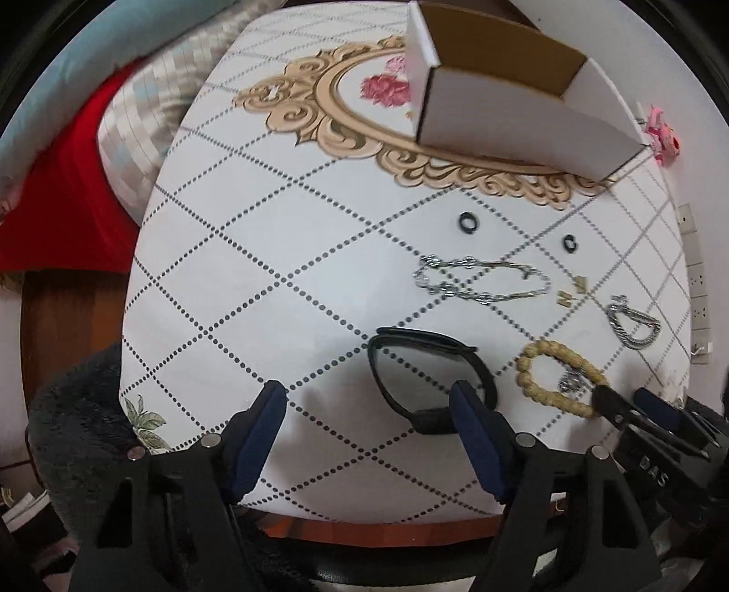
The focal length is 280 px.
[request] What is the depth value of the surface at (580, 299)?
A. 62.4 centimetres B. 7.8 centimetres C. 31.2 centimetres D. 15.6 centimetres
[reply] D
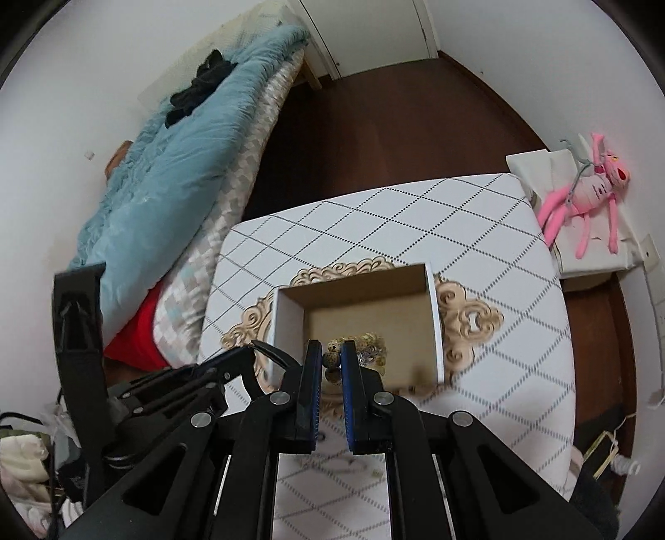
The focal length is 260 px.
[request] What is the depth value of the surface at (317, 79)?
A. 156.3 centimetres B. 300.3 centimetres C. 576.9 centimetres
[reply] A
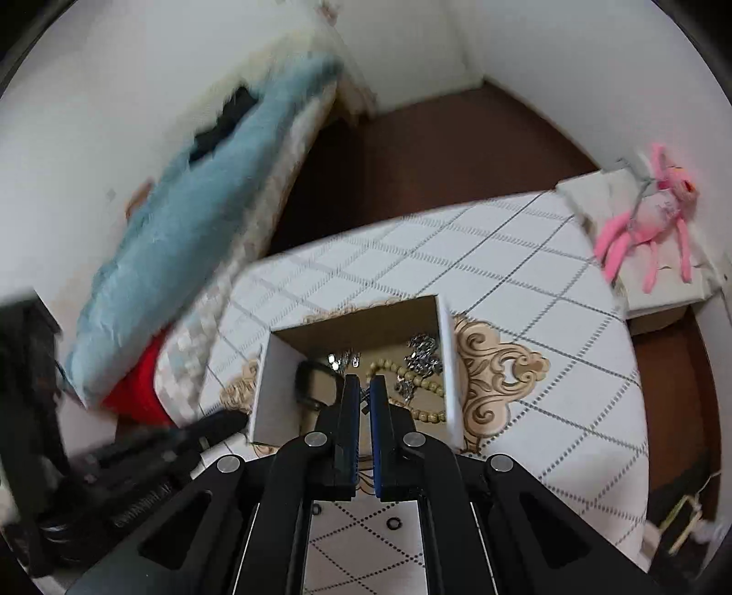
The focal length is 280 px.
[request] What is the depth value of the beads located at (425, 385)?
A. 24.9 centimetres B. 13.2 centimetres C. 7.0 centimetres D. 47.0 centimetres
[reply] A
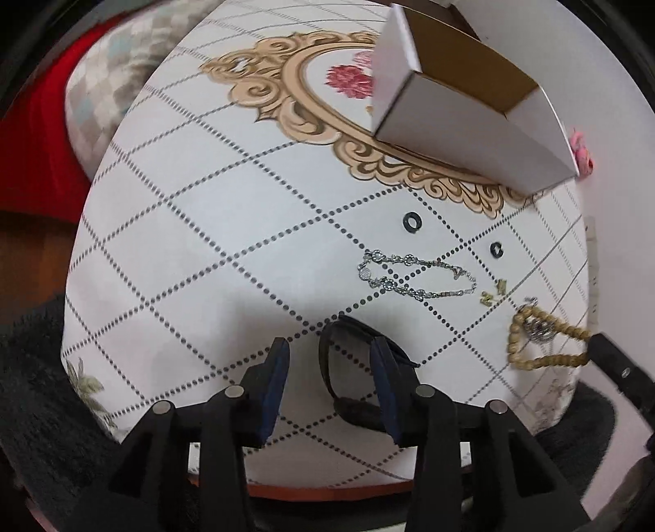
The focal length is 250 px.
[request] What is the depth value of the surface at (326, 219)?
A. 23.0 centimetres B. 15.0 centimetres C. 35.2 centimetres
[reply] B
